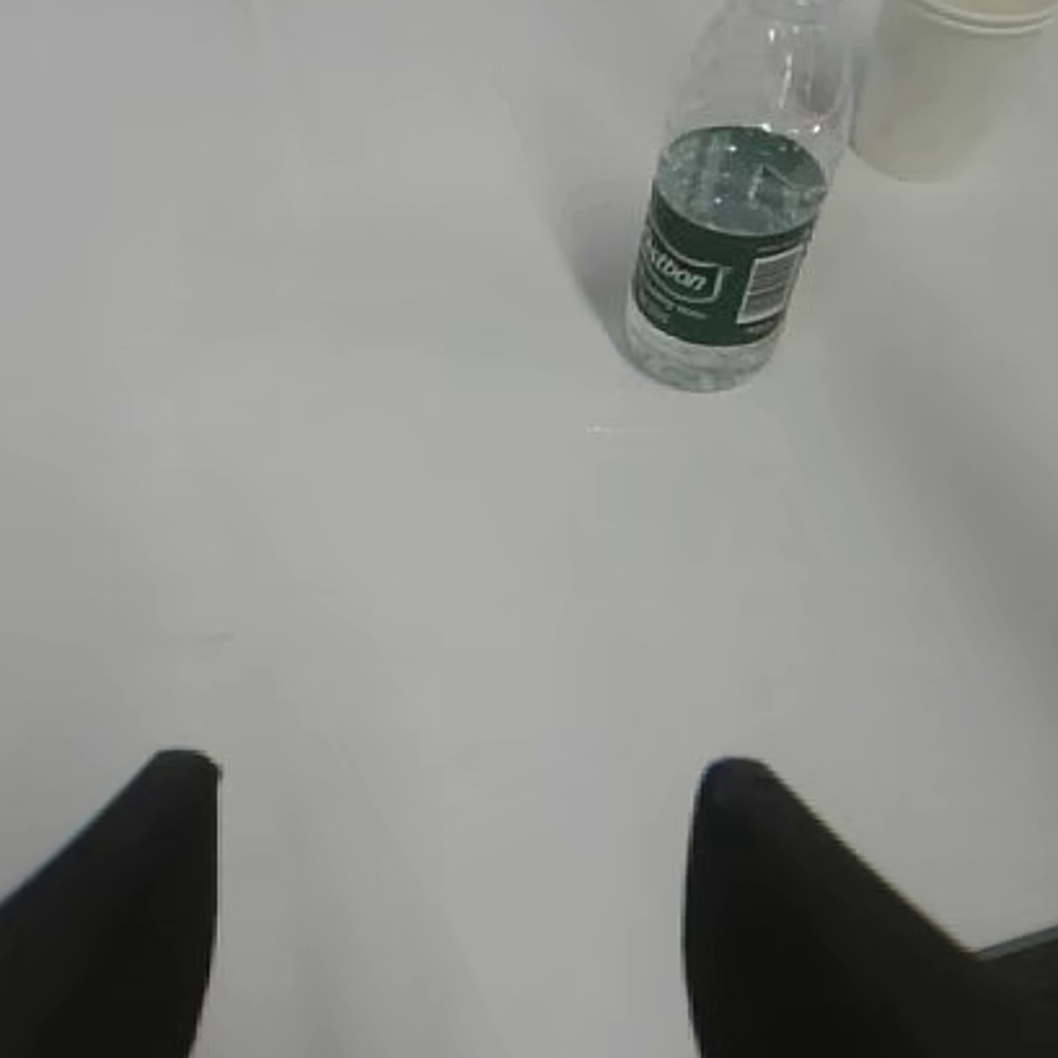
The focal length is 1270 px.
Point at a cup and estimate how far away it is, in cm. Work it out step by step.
Pixel: (955, 50)
Edges: (879, 19), (1017, 89)
Size in the image = sqrt((1017 - 879)^2 + (89 - 19)^2) = 155 px
Real size ≈ 6.4 cm
Depth = focal length * real size / size in the image = 1270 * 6.4 / 155 = 52.4 cm
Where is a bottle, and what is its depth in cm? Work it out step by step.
Pixel: (733, 187)
Edges: (671, 114), (834, 172)
Size in the image = sqrt((834 - 671)^2 + (172 - 114)^2) = 173 px
Real size ≈ 5.5 cm
Depth = focal length * real size / size in the image = 1270 * 5.5 / 173 = 40.4 cm
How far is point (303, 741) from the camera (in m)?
0.379
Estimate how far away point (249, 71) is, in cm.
60.1
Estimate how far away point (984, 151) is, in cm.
57.6
